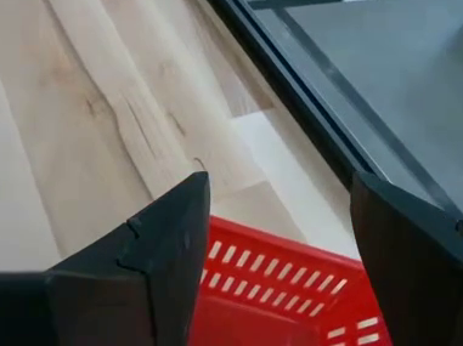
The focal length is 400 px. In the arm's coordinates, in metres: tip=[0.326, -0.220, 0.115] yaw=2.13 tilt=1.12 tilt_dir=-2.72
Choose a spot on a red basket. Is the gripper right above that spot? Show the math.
Red basket: pixel (286, 295)
Where the gripper would land: (206, 320)
Gap right in the picture ≈ 0.037 m
Gap up in the picture ≈ 0.010 m
Picture right, in the arm's axes = (cos(yaw), sin(yaw)) = (cos(2.13), sin(2.13)) = (-0.531, 0.848)
Picture up, in the arm's axes = (-sin(yaw), cos(yaw)) = (-0.848, -0.531)
Move = gap right * picture right + gap up * picture up = 0.037 * (-0.531, 0.848) + 0.010 * (-0.848, -0.531) = (-0.028, 0.026) m
New position = tip + move = (0.326, -0.220) + (-0.028, 0.026) = (0.298, -0.194) m
Length of the move = sqrt((-0.028)^2 + 0.026^2) = 0.038 m
Lined up (within 0.02 m)? 0.038 >= 0.02, so no
